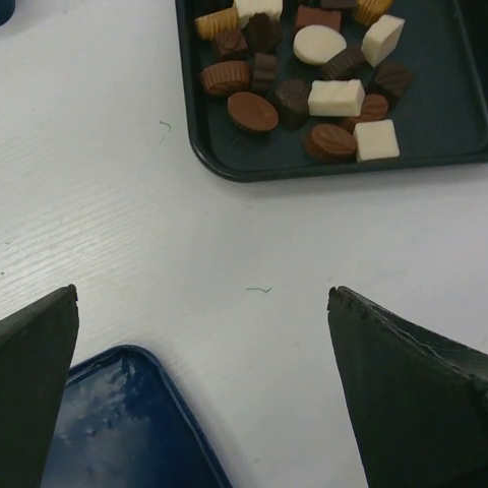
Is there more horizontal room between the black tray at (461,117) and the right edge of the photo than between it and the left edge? no
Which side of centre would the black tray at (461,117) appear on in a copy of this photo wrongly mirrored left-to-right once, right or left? left
